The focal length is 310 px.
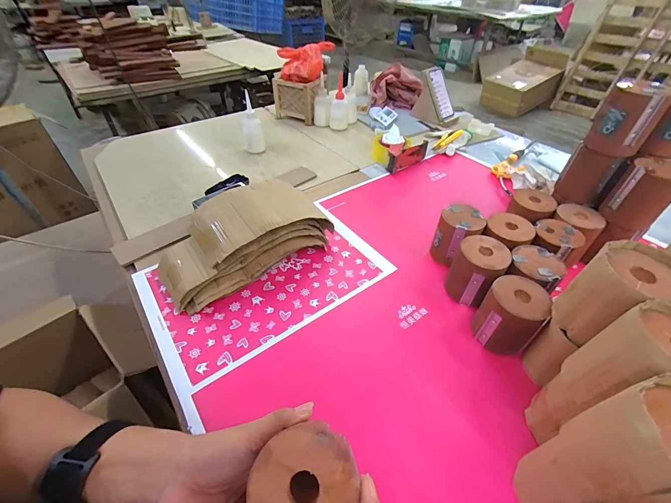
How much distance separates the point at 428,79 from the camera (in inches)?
39.92

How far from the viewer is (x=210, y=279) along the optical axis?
52.1 centimetres

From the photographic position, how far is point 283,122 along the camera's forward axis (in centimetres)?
109.6

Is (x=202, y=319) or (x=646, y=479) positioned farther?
(x=202, y=319)

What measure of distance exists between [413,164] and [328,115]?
13.96 inches

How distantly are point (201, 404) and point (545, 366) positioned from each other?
1.545ft

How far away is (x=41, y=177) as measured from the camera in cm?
142.8

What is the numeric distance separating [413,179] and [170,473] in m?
0.787

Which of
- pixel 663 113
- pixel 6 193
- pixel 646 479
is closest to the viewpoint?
pixel 646 479

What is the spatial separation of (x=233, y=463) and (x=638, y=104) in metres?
0.717

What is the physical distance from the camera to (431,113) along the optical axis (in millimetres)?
1063

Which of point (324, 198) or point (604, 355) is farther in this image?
point (324, 198)

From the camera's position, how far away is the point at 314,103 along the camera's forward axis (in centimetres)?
105.3

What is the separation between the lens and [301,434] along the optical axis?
0.234 metres

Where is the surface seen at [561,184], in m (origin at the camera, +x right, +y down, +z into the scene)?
(0.446, -0.132, 0.610)

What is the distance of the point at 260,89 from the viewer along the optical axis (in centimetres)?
249.8

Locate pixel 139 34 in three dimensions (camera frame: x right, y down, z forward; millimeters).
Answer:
(-896, -991, 1419)

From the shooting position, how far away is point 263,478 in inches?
8.76

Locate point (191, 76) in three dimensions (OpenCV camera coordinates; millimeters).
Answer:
(-682, -833, 1476)

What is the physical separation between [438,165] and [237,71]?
1224mm

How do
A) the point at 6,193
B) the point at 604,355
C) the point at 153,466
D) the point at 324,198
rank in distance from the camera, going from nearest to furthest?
the point at 153,466 → the point at 604,355 → the point at 324,198 → the point at 6,193

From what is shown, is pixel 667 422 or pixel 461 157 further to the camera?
pixel 461 157

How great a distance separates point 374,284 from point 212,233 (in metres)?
0.299
